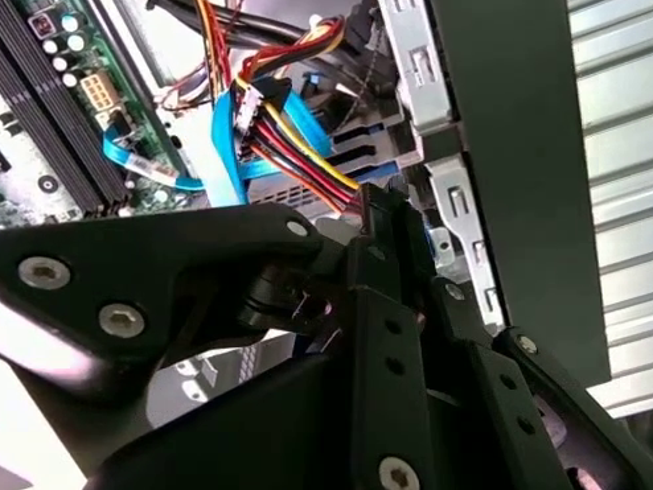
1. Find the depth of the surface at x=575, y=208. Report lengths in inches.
6.9 inches.
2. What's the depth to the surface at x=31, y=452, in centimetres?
7.0 centimetres.
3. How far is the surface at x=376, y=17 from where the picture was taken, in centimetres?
25.0 centimetres.
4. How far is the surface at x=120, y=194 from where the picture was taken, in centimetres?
33.3 centimetres.
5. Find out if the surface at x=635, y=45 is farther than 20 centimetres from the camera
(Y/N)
Y.
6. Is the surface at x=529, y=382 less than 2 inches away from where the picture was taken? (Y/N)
N.
